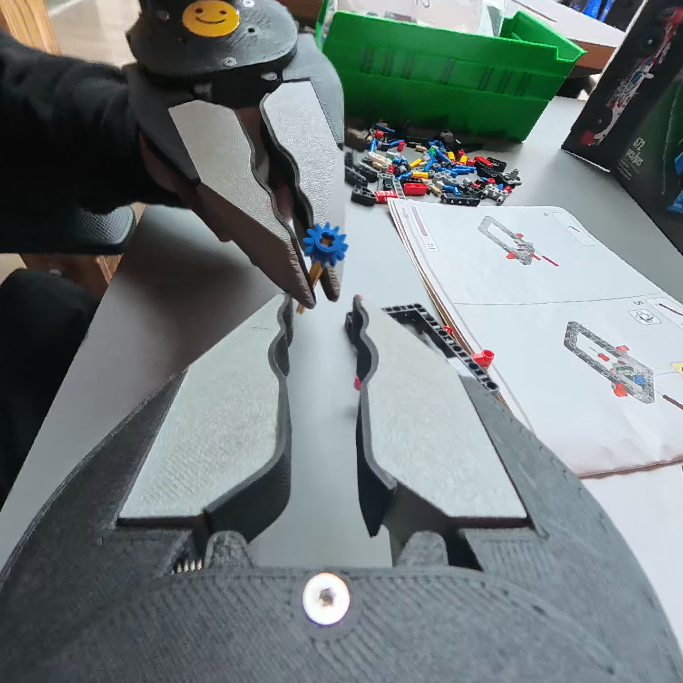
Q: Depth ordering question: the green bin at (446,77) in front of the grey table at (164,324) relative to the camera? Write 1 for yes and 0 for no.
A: 0
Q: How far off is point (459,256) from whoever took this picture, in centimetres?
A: 32.1 cm
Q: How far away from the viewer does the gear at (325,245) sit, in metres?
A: 0.118 m
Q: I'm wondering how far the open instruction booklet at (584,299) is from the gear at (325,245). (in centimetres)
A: 27.0 cm
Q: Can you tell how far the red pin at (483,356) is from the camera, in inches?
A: 8.9 in
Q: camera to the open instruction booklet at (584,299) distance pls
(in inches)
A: 12.1 in
